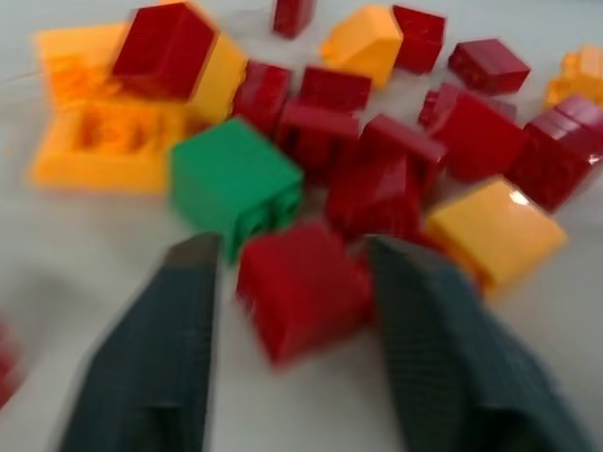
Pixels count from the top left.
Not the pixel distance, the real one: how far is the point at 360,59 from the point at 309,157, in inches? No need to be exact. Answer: Just about 3 inches.
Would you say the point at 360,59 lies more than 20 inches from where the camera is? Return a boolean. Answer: False
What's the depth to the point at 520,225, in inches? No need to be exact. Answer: The camera is 7 inches from the point at 520,225.
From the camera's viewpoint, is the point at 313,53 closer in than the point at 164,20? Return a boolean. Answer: False
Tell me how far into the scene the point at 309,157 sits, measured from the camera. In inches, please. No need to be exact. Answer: Looks like 8 inches.
